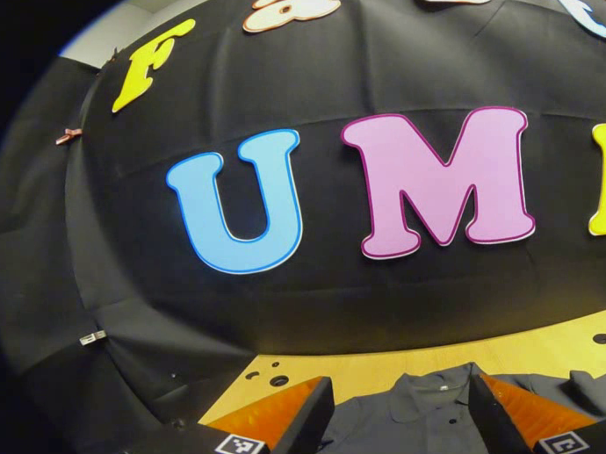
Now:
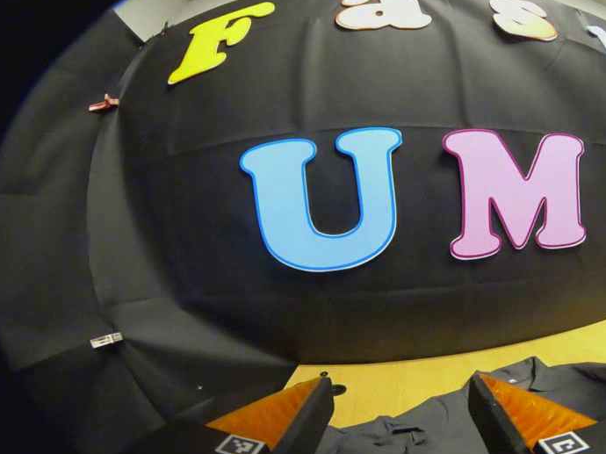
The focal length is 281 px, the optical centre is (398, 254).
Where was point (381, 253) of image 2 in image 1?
[292, 255]
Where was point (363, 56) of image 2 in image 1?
[265, 57]
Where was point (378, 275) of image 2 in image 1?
[295, 275]
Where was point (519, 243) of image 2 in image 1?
[444, 239]
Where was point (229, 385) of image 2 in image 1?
[198, 374]
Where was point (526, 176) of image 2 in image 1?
[446, 162]
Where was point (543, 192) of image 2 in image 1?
[470, 179]
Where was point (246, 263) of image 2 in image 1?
[190, 267]
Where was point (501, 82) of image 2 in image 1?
[416, 55]
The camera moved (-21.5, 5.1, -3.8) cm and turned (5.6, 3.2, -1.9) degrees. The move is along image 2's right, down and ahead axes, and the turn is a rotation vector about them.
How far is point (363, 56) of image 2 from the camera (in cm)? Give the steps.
Match in image 1: (265, 57)
Lens distortion: too large to triangulate
Depth by eye ≈ 46.8 cm
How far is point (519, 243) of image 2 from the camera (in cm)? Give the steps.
Match in image 1: (444, 239)
Lens distortion: too large to triangulate
Depth by eye ≈ 60.1 cm
